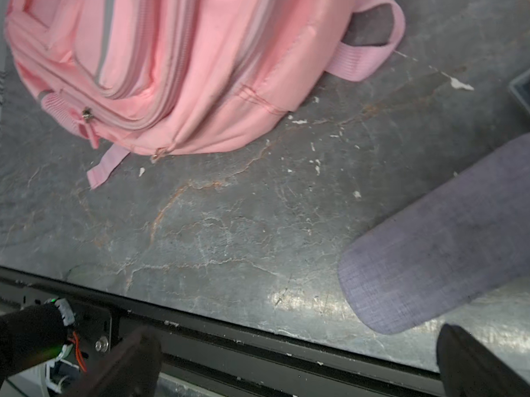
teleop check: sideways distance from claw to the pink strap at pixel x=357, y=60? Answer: Compared with the fingertips, the pink strap at pixel x=357, y=60 sits off to the side by 2.0 in to the right.
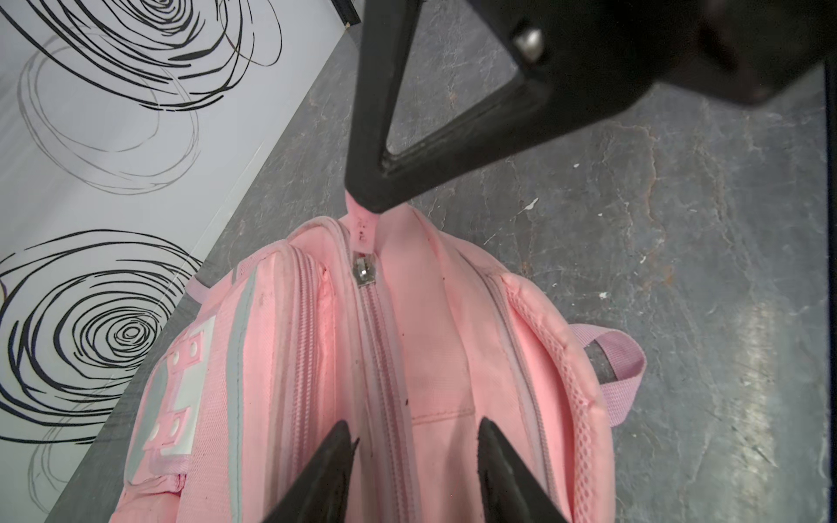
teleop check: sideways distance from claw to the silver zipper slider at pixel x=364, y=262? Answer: Compared with the fingertips, the silver zipper slider at pixel x=364, y=262 sits off to the side by 0.8 in to the left.
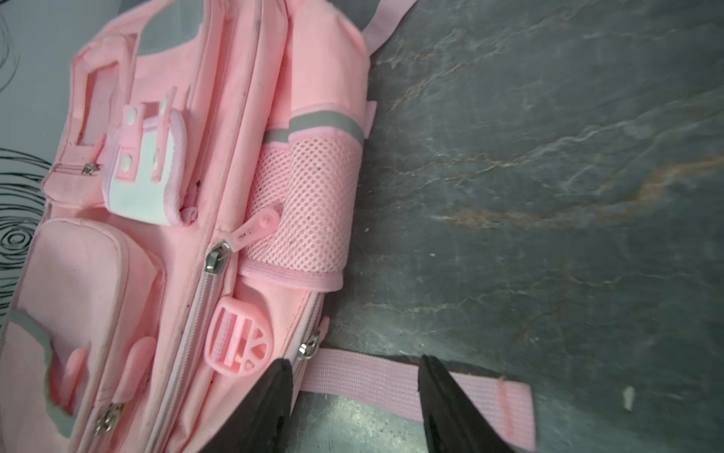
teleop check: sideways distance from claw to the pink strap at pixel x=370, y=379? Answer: Compared with the fingertips, the pink strap at pixel x=370, y=379 sits off to the side by 0.5 in to the right.
